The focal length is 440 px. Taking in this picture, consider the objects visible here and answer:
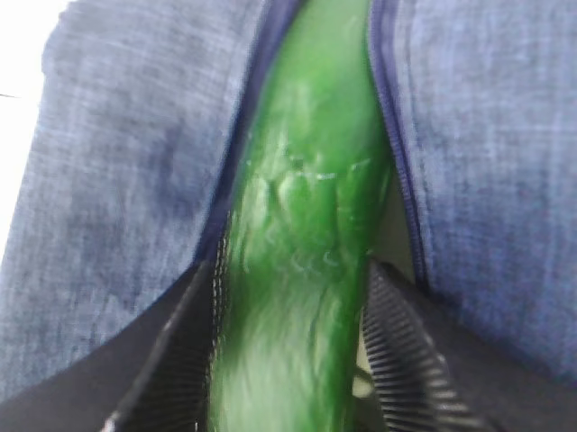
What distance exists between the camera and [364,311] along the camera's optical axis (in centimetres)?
11.9

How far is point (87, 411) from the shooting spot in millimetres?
59

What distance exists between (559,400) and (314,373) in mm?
54

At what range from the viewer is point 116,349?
77 millimetres

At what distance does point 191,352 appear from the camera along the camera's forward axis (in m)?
0.099

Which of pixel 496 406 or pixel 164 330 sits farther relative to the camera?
pixel 164 330

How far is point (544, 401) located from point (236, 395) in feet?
0.223

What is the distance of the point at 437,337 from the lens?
0.265ft

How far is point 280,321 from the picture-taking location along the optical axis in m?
0.104

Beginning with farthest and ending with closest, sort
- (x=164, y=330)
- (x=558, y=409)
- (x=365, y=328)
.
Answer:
(x=365, y=328) → (x=164, y=330) → (x=558, y=409)

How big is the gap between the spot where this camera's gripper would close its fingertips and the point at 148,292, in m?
0.046

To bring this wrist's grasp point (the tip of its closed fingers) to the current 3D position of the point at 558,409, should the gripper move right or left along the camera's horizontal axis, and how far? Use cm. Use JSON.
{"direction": "right", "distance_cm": 3.7}

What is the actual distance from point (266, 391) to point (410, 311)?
0.131 feet

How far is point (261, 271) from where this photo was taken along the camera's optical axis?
0.339 ft

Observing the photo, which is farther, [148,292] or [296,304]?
[148,292]

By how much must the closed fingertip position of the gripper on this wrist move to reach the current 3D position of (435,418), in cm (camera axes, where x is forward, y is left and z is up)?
(-5.0, -2.4, -1.0)

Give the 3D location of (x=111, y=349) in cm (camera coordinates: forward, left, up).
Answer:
(7.8, 3.1, -2.6)

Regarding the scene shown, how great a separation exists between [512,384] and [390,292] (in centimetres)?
3.5

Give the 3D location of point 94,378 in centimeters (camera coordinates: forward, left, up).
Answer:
(6.9, 3.0, -2.8)

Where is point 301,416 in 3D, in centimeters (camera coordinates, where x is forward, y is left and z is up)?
(10.3, -0.3, -5.0)

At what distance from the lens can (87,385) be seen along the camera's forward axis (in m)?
0.067

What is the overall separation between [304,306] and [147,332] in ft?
0.121

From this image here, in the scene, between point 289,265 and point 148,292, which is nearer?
point 289,265

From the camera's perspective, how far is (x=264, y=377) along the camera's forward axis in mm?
104

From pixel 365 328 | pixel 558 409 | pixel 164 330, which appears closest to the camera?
pixel 558 409
